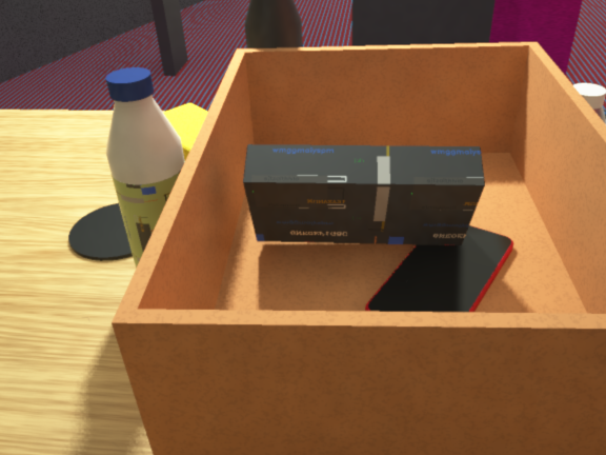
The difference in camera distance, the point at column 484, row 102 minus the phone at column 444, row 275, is 14.8 cm.
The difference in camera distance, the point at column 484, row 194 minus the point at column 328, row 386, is 28.2 cm.
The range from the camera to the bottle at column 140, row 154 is 40.9 cm.
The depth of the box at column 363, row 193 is 43.7 cm.
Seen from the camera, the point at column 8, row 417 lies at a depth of 38.4 cm.
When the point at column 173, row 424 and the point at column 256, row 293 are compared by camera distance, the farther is the point at column 256, row 293.
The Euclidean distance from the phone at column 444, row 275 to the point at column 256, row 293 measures 15.0 cm.
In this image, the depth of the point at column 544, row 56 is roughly 55.2 cm.
